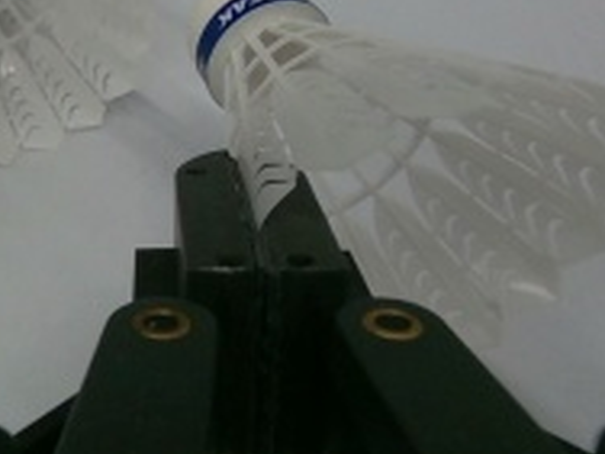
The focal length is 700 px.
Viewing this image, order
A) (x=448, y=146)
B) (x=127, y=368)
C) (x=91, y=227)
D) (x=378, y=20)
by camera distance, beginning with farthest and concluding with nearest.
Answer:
(x=378, y=20) > (x=91, y=227) > (x=448, y=146) > (x=127, y=368)

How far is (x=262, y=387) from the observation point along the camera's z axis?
0.08 meters

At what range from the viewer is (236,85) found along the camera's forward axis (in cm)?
10.6

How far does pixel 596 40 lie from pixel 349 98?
5.23 inches

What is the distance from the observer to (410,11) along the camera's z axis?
0.20m

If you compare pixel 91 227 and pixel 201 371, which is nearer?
pixel 201 371

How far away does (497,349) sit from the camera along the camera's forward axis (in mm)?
157

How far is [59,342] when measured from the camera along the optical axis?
0.14 metres

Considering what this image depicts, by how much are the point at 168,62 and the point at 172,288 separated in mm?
114

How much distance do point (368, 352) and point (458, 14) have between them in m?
0.16

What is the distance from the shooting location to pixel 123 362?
6.4 cm

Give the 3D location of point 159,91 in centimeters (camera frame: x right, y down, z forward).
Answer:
(-3.7, -3.5, 17.8)

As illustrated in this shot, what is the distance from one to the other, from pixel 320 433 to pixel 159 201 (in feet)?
0.31

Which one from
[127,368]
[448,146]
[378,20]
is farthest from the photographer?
[378,20]

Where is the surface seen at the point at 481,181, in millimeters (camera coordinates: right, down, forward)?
(26, -7, 111)

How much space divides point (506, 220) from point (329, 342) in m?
0.05

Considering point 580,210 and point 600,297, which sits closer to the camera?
point 580,210

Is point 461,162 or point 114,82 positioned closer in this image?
point 461,162

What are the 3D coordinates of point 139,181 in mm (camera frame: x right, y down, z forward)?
(-39, -11, 164)

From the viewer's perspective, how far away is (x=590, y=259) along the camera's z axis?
171 millimetres

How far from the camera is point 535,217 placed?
0.11 meters

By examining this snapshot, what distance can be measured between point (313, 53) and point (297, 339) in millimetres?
43

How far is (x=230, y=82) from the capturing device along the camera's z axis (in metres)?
0.11
